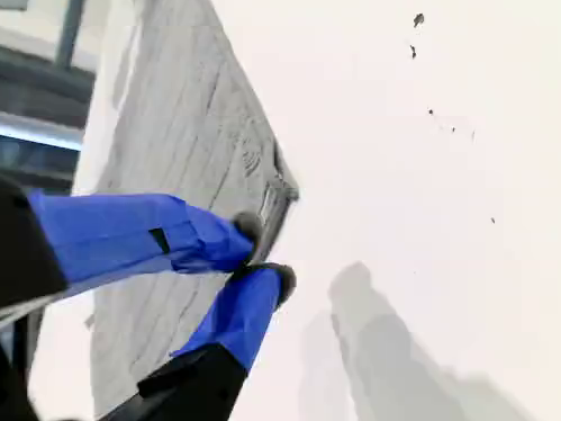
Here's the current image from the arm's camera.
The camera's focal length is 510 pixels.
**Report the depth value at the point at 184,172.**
~13 in

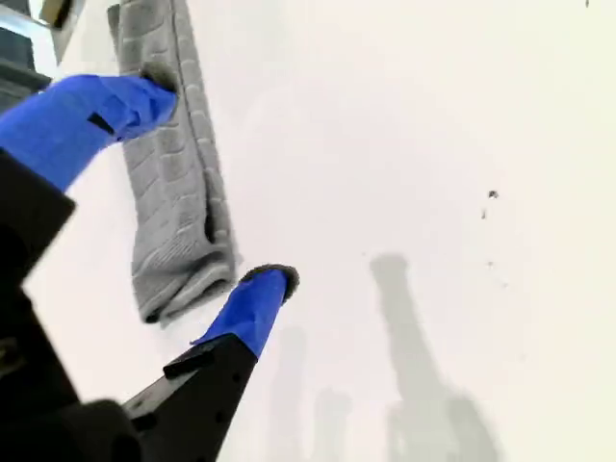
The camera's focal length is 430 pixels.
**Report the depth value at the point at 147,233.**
~16 in

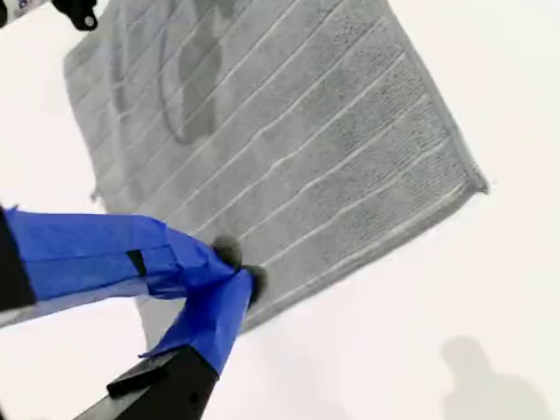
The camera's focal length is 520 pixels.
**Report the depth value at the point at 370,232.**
~11 in

